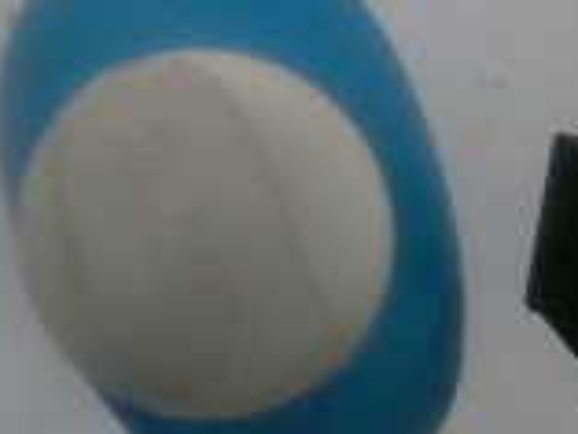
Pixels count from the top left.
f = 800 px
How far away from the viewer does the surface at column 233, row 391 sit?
2.7 inches.

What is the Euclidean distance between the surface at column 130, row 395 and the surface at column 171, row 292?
0.5 inches.

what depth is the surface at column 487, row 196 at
10.3 inches.

